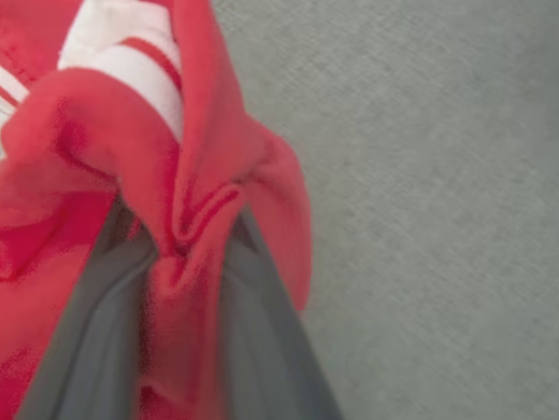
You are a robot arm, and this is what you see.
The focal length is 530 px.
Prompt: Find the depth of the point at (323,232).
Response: 20.7 cm

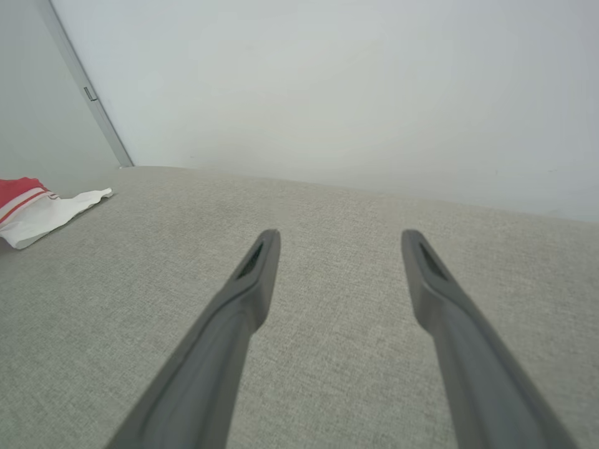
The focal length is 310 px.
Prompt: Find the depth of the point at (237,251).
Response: 29.6 cm

